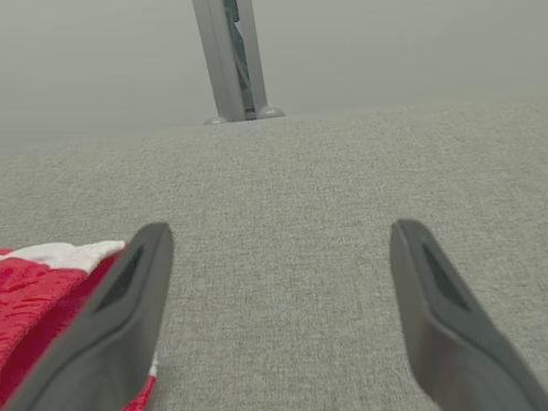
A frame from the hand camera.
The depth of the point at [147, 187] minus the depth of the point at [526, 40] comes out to -32.7cm.
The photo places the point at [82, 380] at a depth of 7.2cm.
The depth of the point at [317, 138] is 35.6cm.
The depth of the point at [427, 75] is 67.9cm.
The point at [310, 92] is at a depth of 70.1cm.
